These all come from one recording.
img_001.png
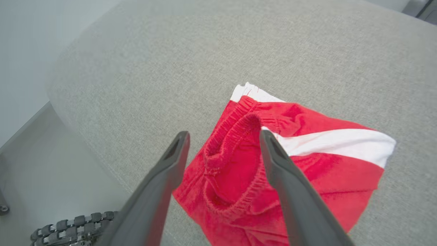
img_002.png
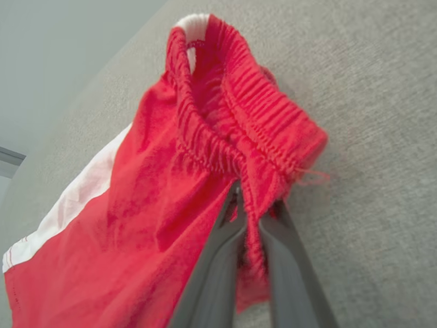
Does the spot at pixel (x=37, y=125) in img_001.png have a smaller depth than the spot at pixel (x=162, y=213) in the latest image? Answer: no
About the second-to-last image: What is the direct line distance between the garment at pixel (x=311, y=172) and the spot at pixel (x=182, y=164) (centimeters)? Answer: 12.2 cm
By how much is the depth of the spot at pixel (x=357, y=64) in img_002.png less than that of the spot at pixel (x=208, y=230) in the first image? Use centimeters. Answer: 4.9 cm
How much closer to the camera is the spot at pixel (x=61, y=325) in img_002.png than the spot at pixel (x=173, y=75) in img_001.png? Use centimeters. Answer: 7.8 cm
